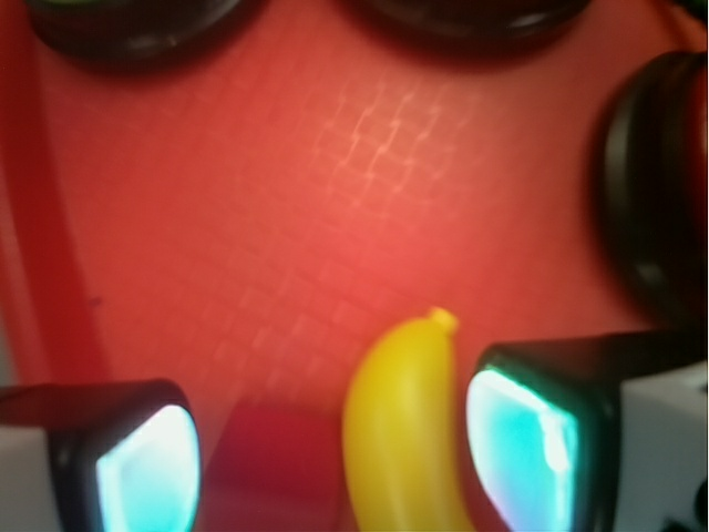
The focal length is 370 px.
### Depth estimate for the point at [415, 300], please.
About 99 mm

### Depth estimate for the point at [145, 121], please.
About 104 mm

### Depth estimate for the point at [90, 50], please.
About 97 mm

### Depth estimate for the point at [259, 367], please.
About 100 mm

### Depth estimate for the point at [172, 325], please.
About 101 mm

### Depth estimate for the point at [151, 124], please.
About 104 mm

